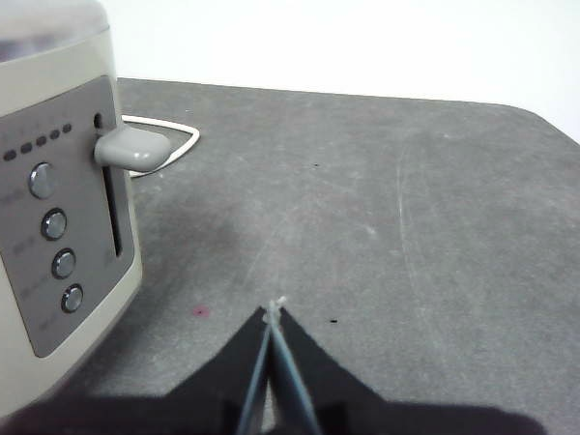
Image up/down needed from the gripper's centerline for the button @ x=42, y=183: up
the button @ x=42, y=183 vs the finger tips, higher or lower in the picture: higher
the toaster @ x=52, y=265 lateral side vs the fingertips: left
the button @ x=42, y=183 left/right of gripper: left
